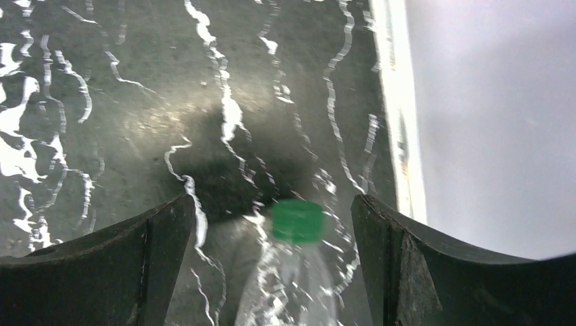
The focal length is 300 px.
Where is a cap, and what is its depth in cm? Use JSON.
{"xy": [297, 214], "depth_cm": 19.1}
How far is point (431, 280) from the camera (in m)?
0.07
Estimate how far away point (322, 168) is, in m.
0.21
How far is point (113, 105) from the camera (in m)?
0.17
